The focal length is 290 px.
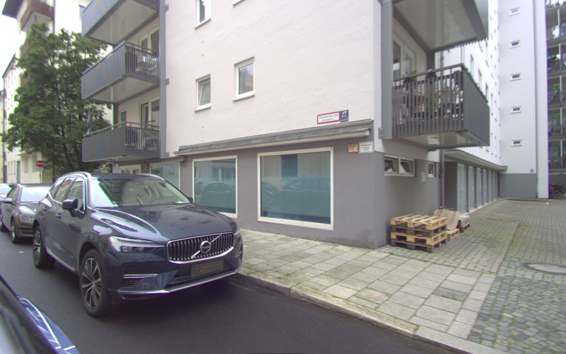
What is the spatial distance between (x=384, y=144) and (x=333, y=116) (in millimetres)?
1211

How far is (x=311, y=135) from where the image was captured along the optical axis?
6780 millimetres

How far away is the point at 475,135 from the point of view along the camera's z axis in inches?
225

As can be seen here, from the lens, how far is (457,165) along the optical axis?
11.9 m

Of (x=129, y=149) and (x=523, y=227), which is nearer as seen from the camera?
(x=523, y=227)

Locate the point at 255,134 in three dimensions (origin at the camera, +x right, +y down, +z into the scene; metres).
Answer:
(-0.63, -1.10, 8.00)

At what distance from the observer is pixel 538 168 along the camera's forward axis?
78.8 ft

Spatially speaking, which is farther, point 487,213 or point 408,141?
point 487,213

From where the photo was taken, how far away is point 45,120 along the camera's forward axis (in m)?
22.6

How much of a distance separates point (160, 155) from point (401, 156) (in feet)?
27.6

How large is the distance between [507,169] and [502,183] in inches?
49.0

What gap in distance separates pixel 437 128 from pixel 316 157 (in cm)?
257

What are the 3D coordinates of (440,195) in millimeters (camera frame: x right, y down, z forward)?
(5263, 612, 9566)

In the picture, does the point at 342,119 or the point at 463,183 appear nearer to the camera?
the point at 342,119

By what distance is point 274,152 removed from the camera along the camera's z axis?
24.6 ft

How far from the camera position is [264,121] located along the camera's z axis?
7793 mm

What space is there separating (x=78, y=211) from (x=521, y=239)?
943 centimetres

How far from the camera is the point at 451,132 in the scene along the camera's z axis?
5692mm

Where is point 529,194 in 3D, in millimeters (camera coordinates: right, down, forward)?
(20769, 1500, 24344)

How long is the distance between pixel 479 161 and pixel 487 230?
7250mm

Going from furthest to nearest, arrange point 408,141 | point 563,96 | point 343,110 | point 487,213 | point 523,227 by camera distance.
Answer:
point 563,96 > point 487,213 > point 523,227 > point 408,141 > point 343,110

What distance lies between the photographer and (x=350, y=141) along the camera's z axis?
20.2ft

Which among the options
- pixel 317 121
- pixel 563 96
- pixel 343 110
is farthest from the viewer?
pixel 563 96
